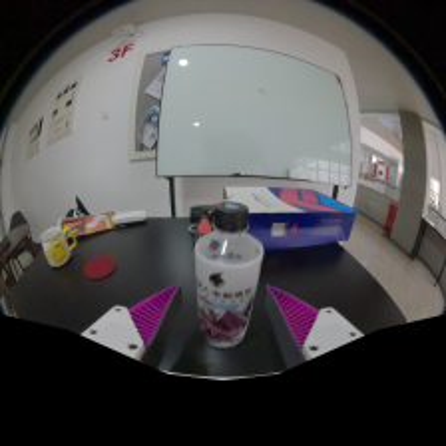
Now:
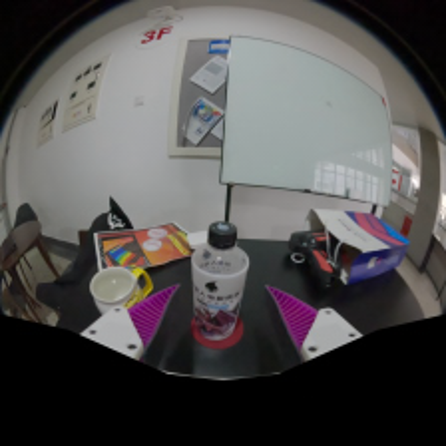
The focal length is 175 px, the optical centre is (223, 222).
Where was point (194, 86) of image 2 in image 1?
[148, 97]
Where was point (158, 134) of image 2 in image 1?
[120, 142]
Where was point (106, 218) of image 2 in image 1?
[73, 212]
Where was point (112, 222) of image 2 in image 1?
[76, 214]
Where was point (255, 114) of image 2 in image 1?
[185, 113]
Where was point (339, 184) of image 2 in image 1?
[277, 166]
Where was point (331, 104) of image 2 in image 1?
[265, 90]
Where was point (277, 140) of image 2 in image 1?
[205, 133]
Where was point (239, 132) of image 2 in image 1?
[171, 131]
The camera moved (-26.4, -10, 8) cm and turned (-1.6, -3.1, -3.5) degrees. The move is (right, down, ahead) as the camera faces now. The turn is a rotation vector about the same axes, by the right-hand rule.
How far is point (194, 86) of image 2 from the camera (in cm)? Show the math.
In image 1: (148, 97)
Lens distortion: too large to triangulate
Estimated depth: about 89.1 cm
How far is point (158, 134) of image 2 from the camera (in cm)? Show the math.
In image 1: (120, 142)
Lens distortion: too large to triangulate
Estimated depth: about 105.0 cm
